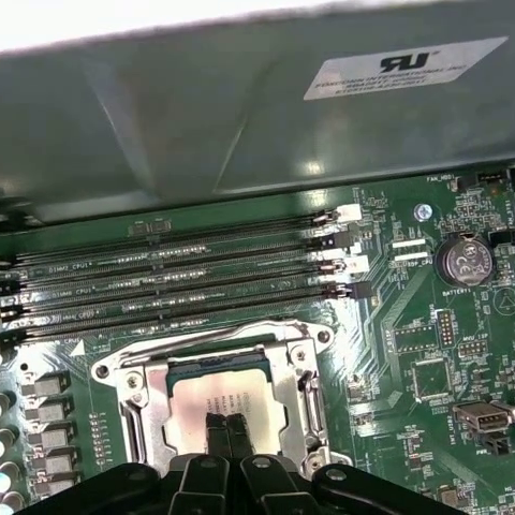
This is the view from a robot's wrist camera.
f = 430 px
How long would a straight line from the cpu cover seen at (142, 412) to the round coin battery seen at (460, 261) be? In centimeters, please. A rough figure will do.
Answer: 15
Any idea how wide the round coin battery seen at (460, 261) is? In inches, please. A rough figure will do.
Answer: 1
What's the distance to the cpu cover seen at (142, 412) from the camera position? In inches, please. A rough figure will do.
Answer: 7
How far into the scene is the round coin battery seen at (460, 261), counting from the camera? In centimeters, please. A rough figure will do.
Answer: 18
